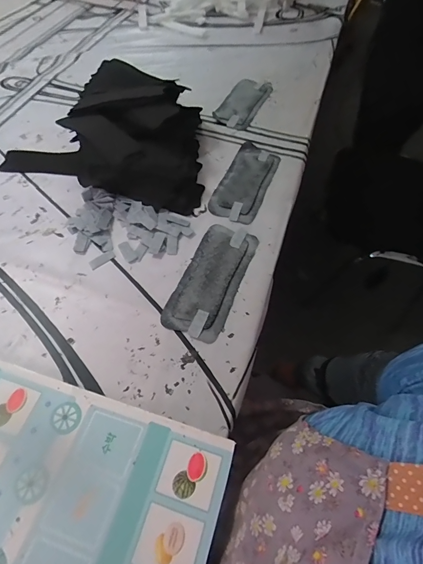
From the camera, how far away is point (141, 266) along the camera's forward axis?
1.919 ft

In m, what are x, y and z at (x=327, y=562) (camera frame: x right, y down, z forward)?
(0.085, 0.205, 0.239)

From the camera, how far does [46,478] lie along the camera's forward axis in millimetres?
404

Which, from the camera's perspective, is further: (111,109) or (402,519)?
(111,109)

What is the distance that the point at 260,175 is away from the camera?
2.420 ft

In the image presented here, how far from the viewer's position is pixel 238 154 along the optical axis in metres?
0.774

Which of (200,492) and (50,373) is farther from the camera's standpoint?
(50,373)

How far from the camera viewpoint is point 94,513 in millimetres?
390

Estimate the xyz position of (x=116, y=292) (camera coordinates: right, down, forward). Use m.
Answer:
(-0.162, 0.019, 0.556)

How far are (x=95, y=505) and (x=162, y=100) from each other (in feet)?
2.233

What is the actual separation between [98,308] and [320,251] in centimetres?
119.7

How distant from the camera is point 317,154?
1.497 metres

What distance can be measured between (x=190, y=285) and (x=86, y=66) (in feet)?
2.668

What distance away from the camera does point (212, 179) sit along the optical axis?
2.368ft

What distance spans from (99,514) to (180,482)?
100 mm

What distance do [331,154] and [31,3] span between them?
4.383 feet

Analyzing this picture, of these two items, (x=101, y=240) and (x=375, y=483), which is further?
(x=101, y=240)

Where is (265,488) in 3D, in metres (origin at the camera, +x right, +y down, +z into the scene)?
(0.057, 0.217, 0.345)

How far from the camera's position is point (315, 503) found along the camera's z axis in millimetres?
281

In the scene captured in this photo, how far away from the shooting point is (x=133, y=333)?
0.518 meters

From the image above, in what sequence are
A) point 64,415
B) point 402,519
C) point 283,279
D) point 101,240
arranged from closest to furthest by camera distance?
1. point 402,519
2. point 64,415
3. point 101,240
4. point 283,279

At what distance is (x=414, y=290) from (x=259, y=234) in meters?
1.070

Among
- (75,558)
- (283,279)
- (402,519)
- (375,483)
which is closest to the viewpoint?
(402,519)
